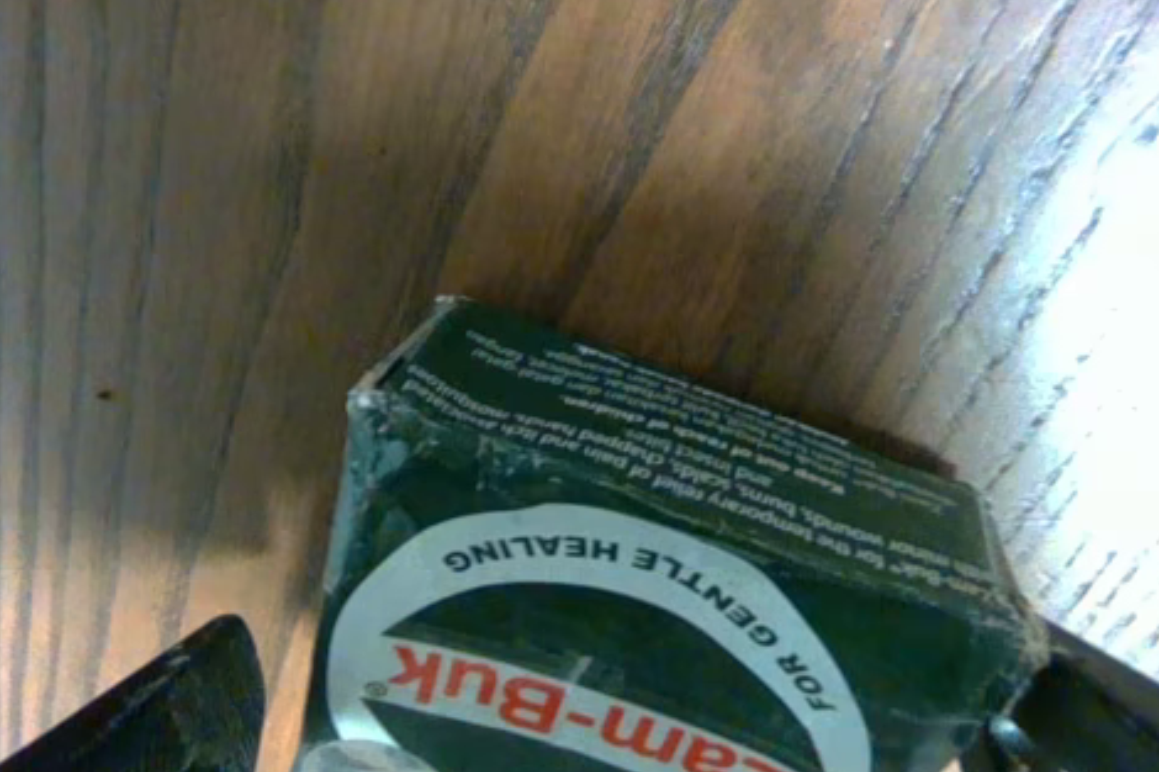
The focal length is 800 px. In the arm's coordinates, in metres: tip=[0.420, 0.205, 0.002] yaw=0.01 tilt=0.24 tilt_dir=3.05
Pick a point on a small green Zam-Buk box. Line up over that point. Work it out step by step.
Small green Zam-Buk box: pixel (679, 620)
Spot straight below the gripper: (575, 672)
Error right in the image ≈ 0.013 m
Error up in the image ≈ 0.020 m
Image right, in the arm's axes = (cos(yaw), sin(yaw)) = (cos(0.01), sin(0.01)) = (1.000, 0.010)
Image up, in the arm's axes = (-sin(yaw), cos(yaw)) = (-0.010, 1.000)
Move = error right × image right + error up × image up = 0.013 × (1.000, 0.010) + 0.020 × (-0.010, 1.000) = (0.013, 0.020) m
New position = tip + move = (0.420, 0.205) + (0.013, 0.020) = (0.433, 0.225) m
Distance to move = √(0.013² + 0.020²) = 0.024 m
Lined up before moving (within 0.02 m)? 0.024 ≥ 0.02, so no
